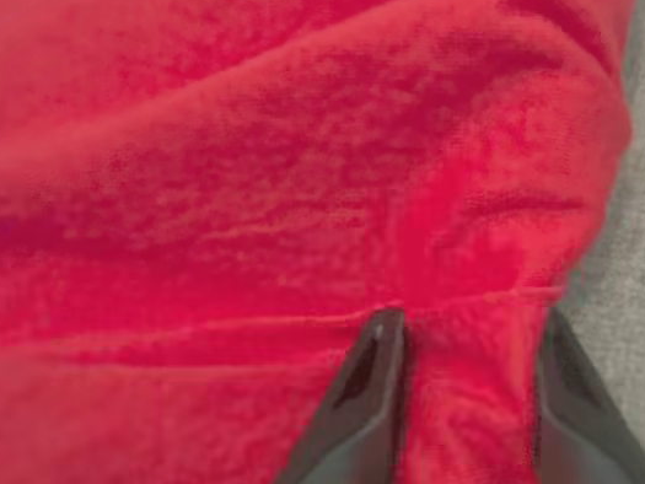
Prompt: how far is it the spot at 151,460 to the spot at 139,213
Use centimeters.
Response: Roughly 3.8cm

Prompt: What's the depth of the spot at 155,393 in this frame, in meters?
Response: Roughly 0.099m

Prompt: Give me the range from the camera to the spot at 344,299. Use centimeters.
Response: Roughly 10.2cm

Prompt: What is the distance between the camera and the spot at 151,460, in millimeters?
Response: Roughly 95mm

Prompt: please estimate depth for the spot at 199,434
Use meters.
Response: Roughly 0.095m

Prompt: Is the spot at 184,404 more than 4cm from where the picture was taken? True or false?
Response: True

